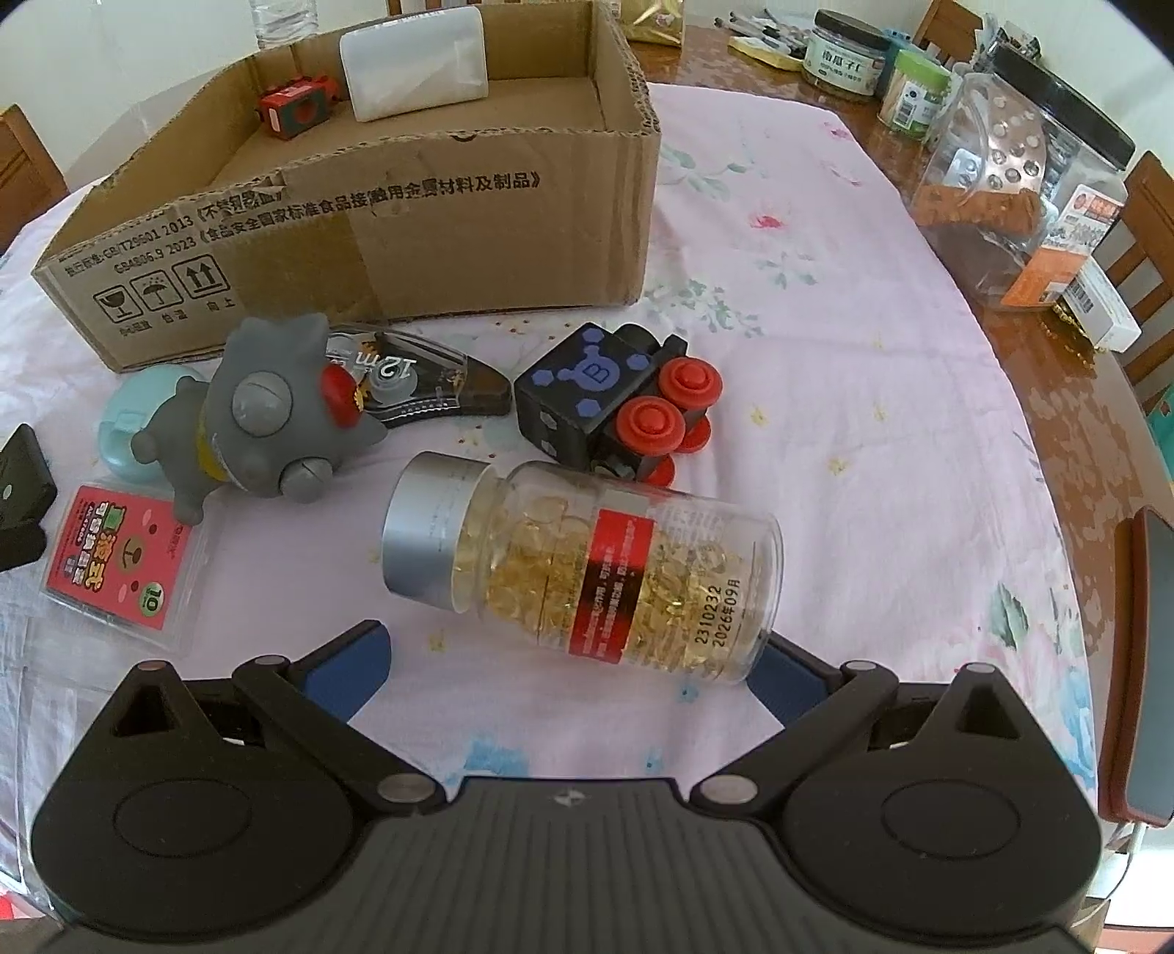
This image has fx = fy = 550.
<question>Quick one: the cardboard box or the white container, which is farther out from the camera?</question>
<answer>The white container.</answer>
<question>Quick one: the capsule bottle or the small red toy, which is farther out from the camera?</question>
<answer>The small red toy.</answer>
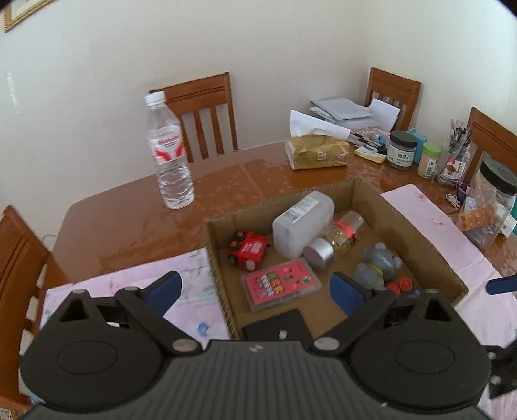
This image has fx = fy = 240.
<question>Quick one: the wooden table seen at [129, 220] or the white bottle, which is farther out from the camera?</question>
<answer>The wooden table.</answer>
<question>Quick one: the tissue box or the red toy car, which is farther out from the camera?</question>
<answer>The tissue box.</answer>
